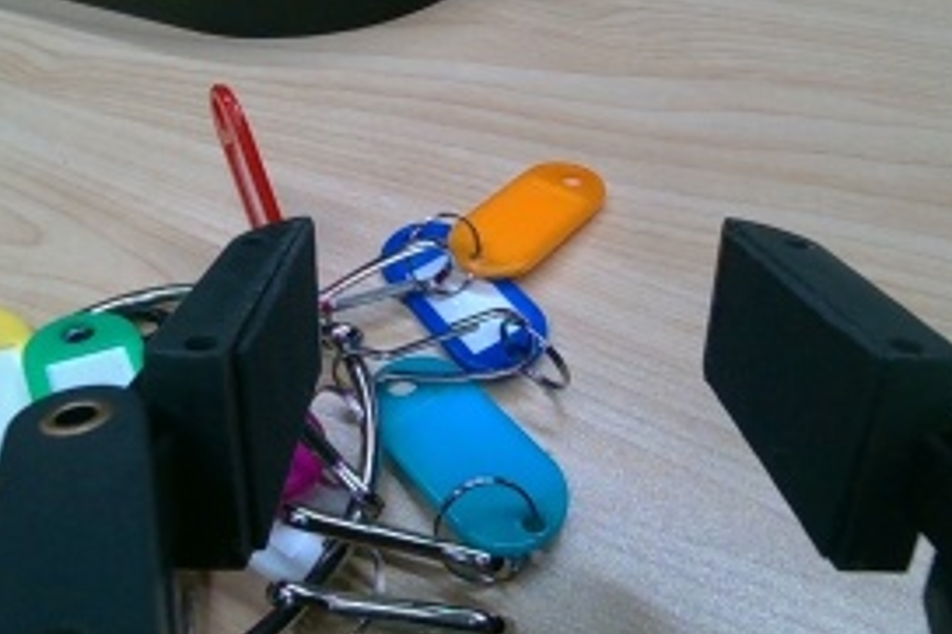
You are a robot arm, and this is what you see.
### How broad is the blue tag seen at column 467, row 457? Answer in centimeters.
about 2.1 centimeters

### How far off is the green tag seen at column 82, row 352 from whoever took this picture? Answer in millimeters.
about 148 millimeters

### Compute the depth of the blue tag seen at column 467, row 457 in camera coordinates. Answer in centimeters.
about 13.5 centimeters

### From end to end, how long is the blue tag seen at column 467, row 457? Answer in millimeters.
about 43 millimeters

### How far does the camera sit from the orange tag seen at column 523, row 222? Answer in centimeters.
about 17.7 centimeters

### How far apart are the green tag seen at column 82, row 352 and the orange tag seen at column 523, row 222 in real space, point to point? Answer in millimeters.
about 97 millimeters

